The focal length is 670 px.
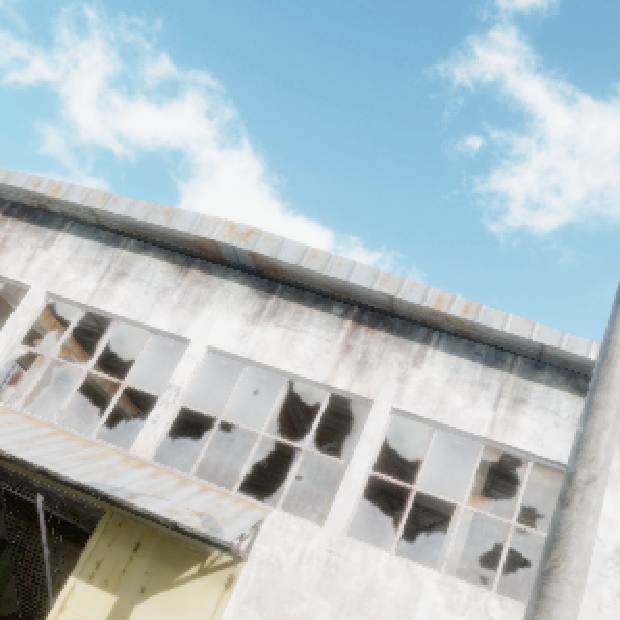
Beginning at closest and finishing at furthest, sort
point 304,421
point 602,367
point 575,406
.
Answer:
point 602,367
point 575,406
point 304,421

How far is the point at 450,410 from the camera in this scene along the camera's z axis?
41.1ft

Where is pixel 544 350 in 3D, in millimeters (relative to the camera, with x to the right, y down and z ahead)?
(4545, 825, 12514)

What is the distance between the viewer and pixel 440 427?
12.5 m

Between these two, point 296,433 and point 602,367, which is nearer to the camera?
point 602,367

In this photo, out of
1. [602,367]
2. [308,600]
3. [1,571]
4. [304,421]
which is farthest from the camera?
[1,571]

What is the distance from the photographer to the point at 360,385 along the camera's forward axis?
13.1 metres

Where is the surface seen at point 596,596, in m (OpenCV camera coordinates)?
(4.79, 4.80, 10.48)

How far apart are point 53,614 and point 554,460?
9286 millimetres

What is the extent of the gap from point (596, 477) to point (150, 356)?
19.5m

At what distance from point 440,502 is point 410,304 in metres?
13.4

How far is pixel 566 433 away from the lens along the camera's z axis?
11987 mm

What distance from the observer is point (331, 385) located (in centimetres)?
1315

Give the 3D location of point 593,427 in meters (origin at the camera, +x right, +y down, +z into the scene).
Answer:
(2.48, 1.04, 5.57)

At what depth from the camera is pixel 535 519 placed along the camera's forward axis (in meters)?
21.0

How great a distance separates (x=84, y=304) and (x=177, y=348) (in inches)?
259

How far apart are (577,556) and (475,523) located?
20.8 m

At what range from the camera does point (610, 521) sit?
11.1 m

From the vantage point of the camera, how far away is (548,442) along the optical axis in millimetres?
11956

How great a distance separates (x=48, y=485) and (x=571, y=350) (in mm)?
10369

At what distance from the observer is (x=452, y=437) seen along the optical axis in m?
18.2

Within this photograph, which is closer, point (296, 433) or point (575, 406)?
point (575, 406)

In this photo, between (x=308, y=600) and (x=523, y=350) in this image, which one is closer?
(x=308, y=600)
